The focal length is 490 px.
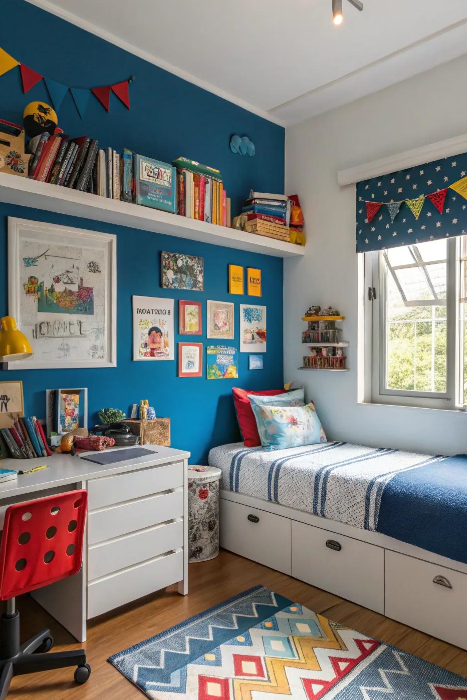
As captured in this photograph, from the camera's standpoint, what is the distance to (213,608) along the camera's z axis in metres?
2.36

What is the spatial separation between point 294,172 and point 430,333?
5.37ft

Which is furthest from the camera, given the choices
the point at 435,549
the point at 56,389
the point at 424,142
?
the point at 424,142

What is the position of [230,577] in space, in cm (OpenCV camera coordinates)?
(-2, 126, 270)

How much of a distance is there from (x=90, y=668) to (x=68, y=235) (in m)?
2.02

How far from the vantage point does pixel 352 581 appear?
2.44 metres

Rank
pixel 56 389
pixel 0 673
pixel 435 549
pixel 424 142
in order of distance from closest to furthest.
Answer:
pixel 0 673 → pixel 435 549 → pixel 56 389 → pixel 424 142

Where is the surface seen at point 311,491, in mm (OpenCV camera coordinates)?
(417, 754, 2603)

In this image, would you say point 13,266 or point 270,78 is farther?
point 270,78

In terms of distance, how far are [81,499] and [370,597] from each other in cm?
149

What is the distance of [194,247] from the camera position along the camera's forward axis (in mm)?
3233

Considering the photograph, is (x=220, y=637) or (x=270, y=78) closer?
(x=220, y=637)

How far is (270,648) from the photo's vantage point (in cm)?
204

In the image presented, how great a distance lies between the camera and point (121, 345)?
285 cm

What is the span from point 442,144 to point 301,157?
116 centimetres

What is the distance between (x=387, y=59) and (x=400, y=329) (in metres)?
1.64

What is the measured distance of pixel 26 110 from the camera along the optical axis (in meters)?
2.39

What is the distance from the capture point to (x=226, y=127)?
345 centimetres

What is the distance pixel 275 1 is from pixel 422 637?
308cm

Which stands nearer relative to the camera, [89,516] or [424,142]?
[89,516]

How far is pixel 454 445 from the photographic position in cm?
291

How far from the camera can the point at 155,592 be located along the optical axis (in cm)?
252

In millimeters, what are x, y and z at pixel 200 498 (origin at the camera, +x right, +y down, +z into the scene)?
(-194, 880, 2876)
